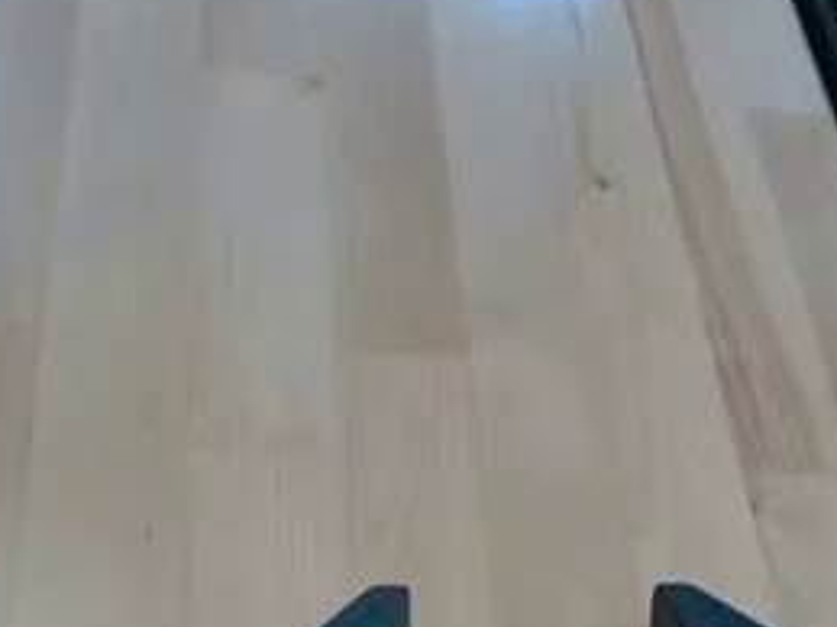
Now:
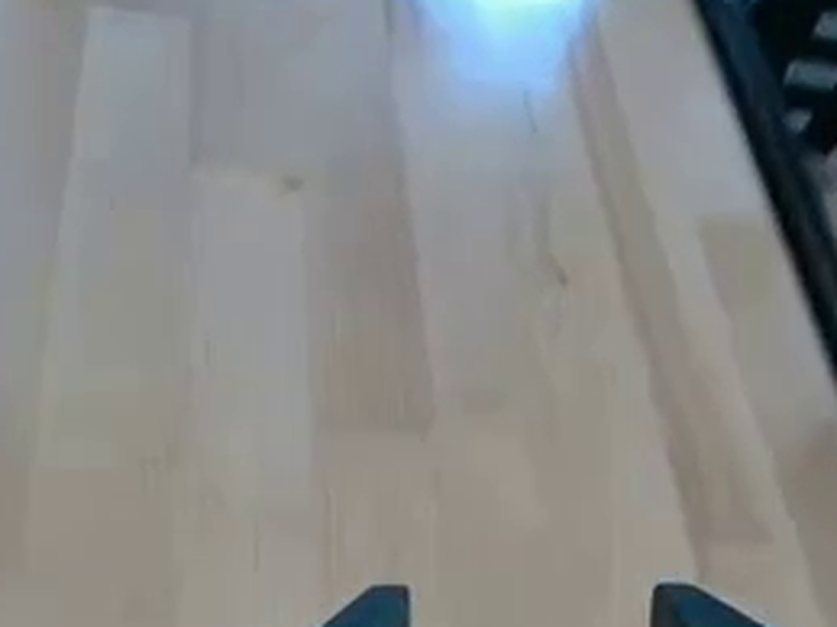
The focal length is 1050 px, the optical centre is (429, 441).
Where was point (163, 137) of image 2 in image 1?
[173, 32]
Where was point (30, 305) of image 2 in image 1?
[33, 217]
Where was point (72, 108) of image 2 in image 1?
[75, 1]
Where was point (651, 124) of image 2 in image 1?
[702, 13]
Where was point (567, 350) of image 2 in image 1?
[609, 262]
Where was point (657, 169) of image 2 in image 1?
[708, 63]
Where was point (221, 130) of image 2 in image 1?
[235, 24]
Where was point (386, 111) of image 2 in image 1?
[414, 1]
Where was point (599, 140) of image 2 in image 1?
[645, 31]
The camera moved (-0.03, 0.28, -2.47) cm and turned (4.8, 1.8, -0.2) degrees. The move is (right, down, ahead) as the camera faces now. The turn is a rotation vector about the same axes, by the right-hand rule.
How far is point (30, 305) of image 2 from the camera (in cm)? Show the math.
Match in image 1: (33, 217)
Lens distortion: small
With the camera's turn undone = (33, 217) rotated by (-4.8, -1.8, 0.2) degrees = (1, 304)
Disparity in x = 1 − 30 = -29 px
Pixels from centre = 1 − 429 = -428 px
Depth = (focal length × move right − pixels from centre × move ahead) / disparity = (1050 × (-0.03) − (-428) × (-2.47)) / (-29) = (-31.5 − 1057.16) / (-29) = -1088.66 / (-29) = 37.5 cm
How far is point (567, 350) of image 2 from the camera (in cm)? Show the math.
Match in image 1: (609, 262)
Lens distortion: small
With the camera's turn undone = (609, 262) rotated by (-4.8, -1.8, 0.2) degrees = (574, 353)
Disparity in x = 574 − 567 = 7 px, too small to triangulate
Depth by eye ≈ 42.8 cm
